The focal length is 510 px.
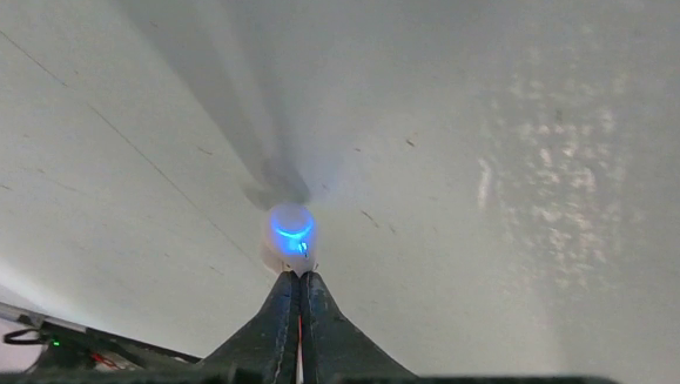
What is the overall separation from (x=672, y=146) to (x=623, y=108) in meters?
0.012

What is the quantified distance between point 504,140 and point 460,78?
18mm

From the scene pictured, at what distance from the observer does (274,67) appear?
10.8cm

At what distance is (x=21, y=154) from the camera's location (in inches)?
7.54

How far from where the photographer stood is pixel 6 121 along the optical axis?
17.1 centimetres

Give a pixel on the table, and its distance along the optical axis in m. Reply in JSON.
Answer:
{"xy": [566, 114], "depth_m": 0.095}

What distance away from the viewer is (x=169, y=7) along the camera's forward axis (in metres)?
0.104

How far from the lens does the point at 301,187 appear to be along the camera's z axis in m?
0.144

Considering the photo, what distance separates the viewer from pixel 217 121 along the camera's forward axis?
13.1 centimetres

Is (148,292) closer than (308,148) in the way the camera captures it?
No

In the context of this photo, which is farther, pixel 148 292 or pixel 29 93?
pixel 148 292

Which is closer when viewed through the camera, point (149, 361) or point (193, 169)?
point (193, 169)

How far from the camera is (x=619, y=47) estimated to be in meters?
0.081

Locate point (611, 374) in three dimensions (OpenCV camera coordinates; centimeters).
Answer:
(9.4, 6.3, 17.8)

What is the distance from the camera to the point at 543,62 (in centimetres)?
8.8

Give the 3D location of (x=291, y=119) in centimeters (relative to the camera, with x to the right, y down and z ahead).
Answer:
(-1.2, -1.7, 12.1)

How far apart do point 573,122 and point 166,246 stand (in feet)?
0.586

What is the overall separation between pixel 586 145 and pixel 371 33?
46mm
